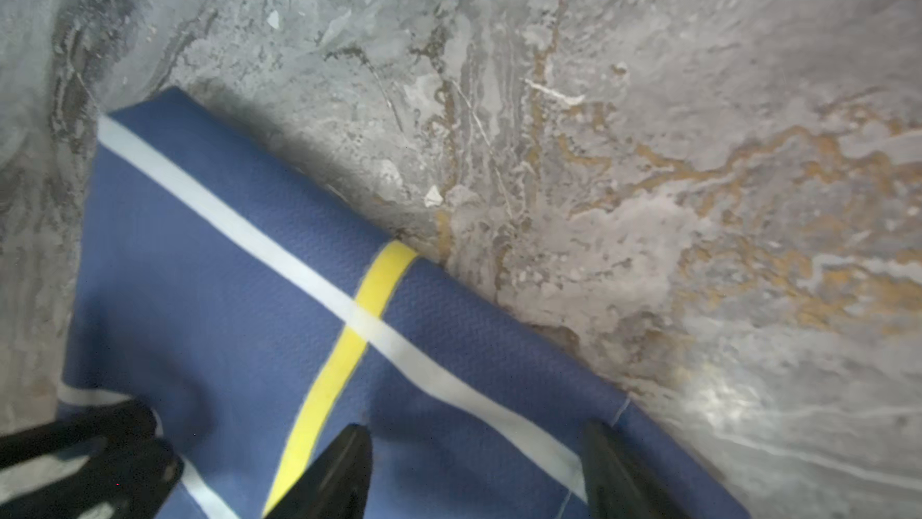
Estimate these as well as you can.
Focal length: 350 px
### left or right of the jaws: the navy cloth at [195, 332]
left

